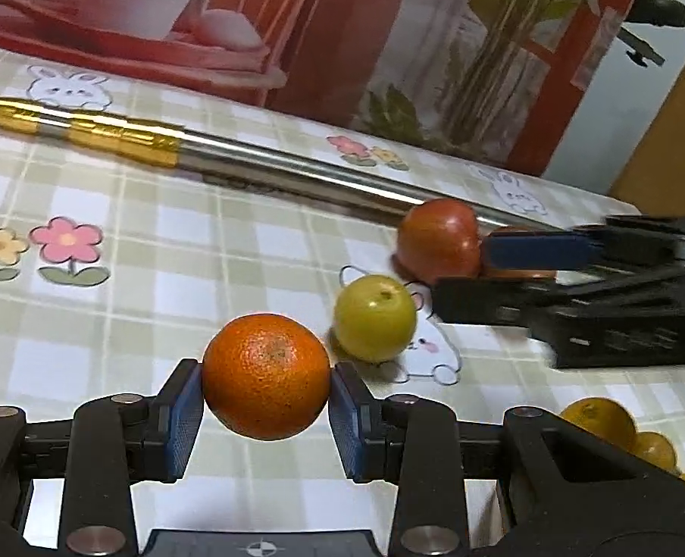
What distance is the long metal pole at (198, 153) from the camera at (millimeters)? approx. 363 millimeters
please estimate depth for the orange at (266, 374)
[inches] approx. 5.1 inches
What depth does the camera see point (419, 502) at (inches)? approx. 2.9 inches
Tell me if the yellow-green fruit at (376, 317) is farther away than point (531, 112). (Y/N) N
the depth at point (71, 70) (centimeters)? approx. 43.3 centimeters
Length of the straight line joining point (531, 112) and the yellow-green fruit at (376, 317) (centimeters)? approx. 67.6 centimeters
